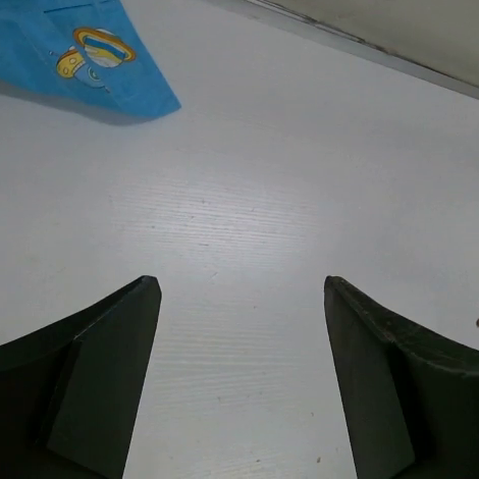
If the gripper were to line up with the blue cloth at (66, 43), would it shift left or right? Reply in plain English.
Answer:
To center on the blue cloth at (66, 43), the arm must translate left.
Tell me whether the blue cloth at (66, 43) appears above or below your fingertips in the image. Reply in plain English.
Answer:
The blue cloth at (66, 43) appears above the fingertips in the image.
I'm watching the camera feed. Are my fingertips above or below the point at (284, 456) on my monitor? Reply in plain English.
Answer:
In the photo, the fingertips are above the point at (284, 456).
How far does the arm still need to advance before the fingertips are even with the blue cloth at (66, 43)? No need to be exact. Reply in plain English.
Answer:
Looking down the gripper's axis, the fingertips are behind the blue cloth at (66, 43) by 0.25 m.
